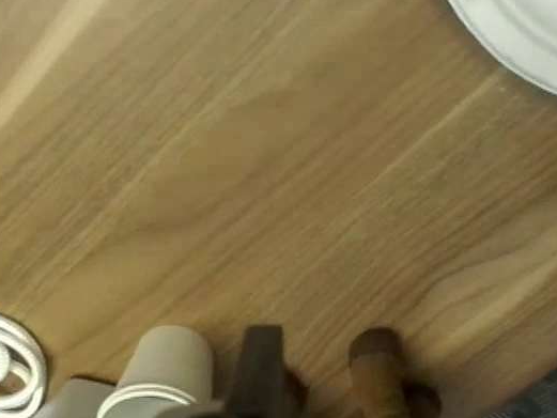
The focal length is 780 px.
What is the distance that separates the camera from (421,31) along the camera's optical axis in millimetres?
365

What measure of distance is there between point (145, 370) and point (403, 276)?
0.149 meters

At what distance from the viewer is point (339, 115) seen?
39.0 centimetres

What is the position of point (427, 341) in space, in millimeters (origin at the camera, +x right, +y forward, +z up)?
(88, 457, -79)

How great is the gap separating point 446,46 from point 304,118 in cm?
7.7

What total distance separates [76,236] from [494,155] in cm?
22.8

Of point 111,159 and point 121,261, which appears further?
point 121,261

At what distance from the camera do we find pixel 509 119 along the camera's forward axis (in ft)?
1.254

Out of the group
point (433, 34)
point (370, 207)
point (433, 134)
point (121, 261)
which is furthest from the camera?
point (121, 261)

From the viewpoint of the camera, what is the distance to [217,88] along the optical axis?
38.9 cm

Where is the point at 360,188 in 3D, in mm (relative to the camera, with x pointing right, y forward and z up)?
(43, 409, 11)

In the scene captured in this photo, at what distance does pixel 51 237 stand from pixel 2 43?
10.8cm

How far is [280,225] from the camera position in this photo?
1.393 ft

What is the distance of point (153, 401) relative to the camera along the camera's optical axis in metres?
0.424

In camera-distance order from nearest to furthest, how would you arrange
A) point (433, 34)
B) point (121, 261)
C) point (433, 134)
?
point (433, 34)
point (433, 134)
point (121, 261)

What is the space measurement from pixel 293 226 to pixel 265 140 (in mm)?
52

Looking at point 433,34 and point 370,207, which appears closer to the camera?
point 433,34

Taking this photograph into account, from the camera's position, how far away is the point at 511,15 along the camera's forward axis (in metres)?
0.342

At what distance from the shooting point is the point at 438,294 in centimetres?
43.9

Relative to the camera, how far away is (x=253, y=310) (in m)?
0.454

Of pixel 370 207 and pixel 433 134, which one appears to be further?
pixel 370 207

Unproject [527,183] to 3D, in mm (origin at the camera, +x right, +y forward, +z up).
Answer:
(130, 400, 13)

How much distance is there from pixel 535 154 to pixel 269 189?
138 millimetres
